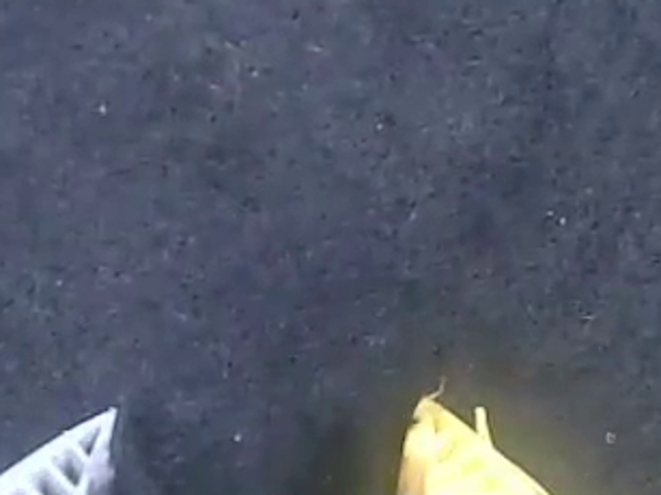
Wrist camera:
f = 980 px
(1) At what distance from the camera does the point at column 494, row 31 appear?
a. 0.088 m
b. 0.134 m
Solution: b
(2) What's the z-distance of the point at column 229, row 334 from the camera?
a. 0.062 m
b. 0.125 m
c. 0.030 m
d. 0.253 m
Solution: b
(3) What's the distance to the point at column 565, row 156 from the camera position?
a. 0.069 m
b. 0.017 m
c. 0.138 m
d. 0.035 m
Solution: c
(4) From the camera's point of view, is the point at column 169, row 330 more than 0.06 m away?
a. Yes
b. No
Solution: a
